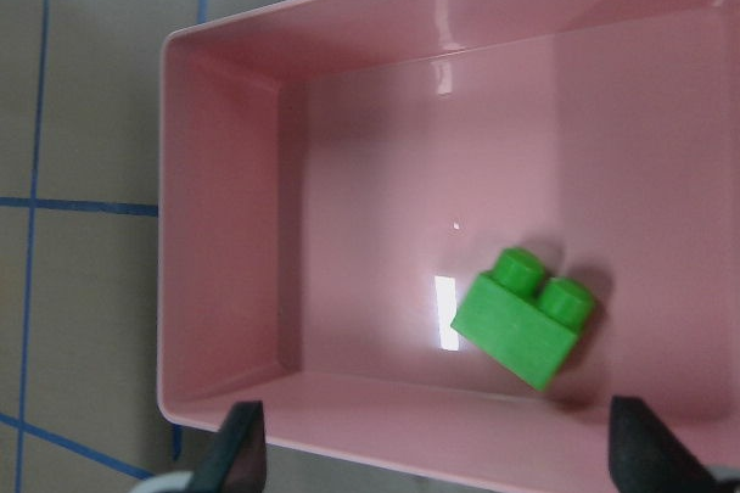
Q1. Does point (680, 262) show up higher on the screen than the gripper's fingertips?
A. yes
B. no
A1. A

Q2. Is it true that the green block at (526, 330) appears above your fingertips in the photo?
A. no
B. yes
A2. B

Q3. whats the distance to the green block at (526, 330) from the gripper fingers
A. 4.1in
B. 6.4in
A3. B

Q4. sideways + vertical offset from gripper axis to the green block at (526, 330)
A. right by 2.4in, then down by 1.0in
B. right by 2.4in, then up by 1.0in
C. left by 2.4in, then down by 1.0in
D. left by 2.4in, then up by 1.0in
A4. A

